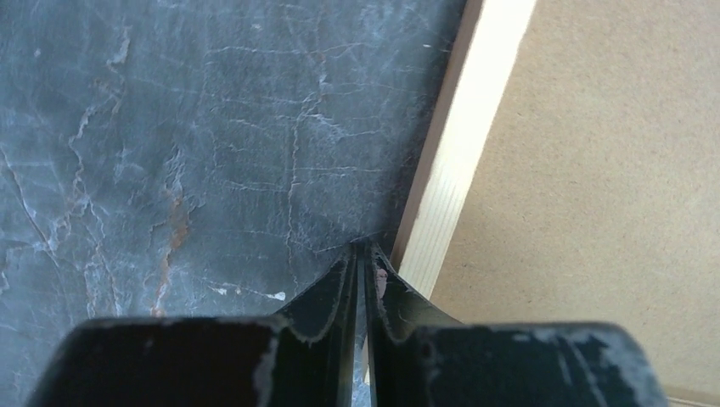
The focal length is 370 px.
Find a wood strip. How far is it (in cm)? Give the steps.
Position in the image: (493, 25)
Edges: (429, 131), (482, 149)
Span in the image = sqrt((482 - 429)^2 + (149 - 131)^2) = 56 px
Real span: about 1.9 cm
Depth = focal length * real span / span in the image = 370 * 1.9 / 56 = 12.6 cm
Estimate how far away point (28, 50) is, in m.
0.12
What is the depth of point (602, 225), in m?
0.15
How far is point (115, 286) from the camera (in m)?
0.15
